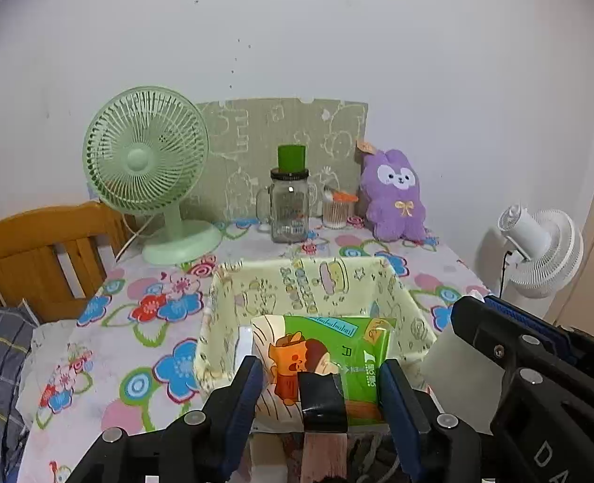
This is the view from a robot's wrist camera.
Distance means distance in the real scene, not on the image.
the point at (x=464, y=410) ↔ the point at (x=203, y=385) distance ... 16 cm.
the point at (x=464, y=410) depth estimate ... 10 cm.
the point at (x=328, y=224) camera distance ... 64 cm.
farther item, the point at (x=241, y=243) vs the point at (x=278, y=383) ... The point at (x=241, y=243).
